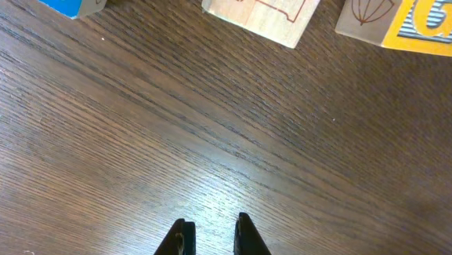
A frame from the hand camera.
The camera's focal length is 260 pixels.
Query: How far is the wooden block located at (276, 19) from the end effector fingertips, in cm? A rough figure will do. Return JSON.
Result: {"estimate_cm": 8}
